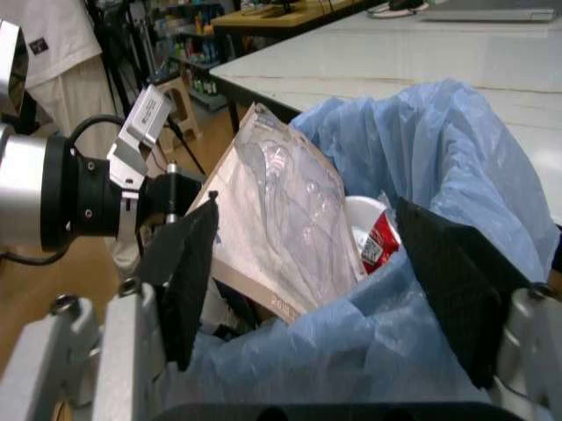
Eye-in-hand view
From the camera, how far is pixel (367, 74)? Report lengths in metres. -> roughly 0.576 m
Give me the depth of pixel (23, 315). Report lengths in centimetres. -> roughly 151.8 cm
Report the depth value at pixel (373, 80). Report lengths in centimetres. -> roughly 54.3 cm
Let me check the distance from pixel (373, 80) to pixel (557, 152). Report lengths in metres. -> roughly 0.307 m
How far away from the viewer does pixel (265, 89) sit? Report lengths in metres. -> roughly 0.637 m
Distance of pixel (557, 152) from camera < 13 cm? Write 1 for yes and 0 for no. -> 0
